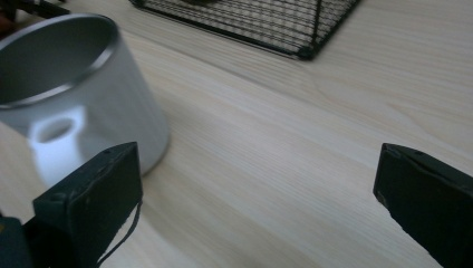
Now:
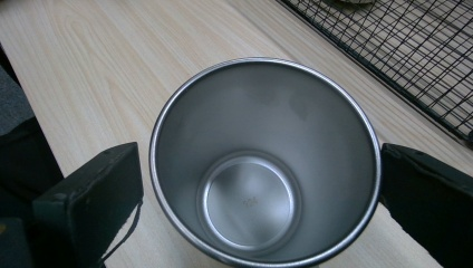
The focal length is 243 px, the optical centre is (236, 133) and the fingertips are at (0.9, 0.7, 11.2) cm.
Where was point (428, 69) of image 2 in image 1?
[264, 19]
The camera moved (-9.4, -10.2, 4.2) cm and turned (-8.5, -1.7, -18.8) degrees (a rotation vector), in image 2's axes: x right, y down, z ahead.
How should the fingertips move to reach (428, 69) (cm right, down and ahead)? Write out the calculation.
Same point in image 1: (264, 19)
Lens distortion: small
Without the rotation = (264, 19) rotated by (8.5, 1.7, 18.8) degrees = (319, -11)
Disparity in x = 319 - 428 = -109 px
Pixels from centre = 319 - 236 = 83 px
Depth = (focal length × move right - pixels from centre × move ahead) / disparity = (243 × (-9.4) - 83 × 4.2) / (-109) = (-2284.2 - 348.6) / (-109) = -2632.8 / (-109) = 24.2 cm
Right of the camera ≈ 19.4 cm
Down from the camera ≈ -6.4 cm
From the fingertips = (right, down, depth) - fingertips = (19.4, -6.4, 24.2) - (0.9, 0.7, 11.2) = (18.5, -7.1, 13.0) cm
Is that point where the fingertips would close? no
